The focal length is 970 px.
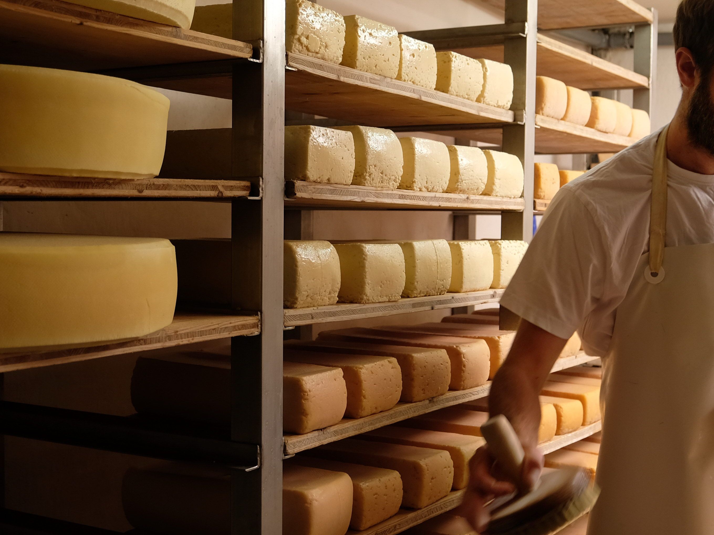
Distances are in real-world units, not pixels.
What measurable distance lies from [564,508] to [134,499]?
1146 mm

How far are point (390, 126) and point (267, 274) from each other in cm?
136

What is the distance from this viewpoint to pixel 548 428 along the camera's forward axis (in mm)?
3012

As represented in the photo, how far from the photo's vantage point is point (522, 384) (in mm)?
1866

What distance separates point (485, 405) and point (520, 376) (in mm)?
1135

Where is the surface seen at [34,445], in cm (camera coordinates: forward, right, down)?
(227, -75, 42)

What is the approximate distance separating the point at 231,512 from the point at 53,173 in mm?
807

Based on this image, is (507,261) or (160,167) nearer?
(160,167)

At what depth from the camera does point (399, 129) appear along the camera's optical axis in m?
3.16

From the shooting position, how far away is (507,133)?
290cm

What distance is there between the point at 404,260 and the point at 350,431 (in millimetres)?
450

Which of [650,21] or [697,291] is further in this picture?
[650,21]

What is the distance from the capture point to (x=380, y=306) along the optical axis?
218cm

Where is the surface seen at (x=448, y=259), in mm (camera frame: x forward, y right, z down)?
(2492, 237, -19)

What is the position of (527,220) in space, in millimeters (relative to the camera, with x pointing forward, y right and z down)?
(2940, 522, -144)

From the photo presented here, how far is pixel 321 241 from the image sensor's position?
2025 millimetres

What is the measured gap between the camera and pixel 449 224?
12.6ft

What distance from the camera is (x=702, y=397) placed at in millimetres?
1817

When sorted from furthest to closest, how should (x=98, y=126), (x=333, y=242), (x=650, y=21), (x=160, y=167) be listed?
(x=650, y=21) > (x=333, y=242) > (x=160, y=167) > (x=98, y=126)

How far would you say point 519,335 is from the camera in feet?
6.36

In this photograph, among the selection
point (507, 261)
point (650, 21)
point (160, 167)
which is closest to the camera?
point (160, 167)

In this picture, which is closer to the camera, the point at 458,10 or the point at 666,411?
the point at 666,411

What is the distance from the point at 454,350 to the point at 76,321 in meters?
1.36
